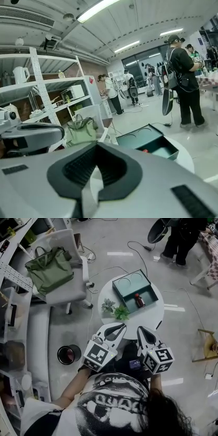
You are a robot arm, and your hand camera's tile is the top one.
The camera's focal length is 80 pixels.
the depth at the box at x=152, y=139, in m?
0.380

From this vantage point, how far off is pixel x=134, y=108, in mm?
2814

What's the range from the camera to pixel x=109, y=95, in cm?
256.3

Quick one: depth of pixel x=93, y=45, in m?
2.483

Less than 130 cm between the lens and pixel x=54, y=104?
yes

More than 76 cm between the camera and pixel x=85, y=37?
yes

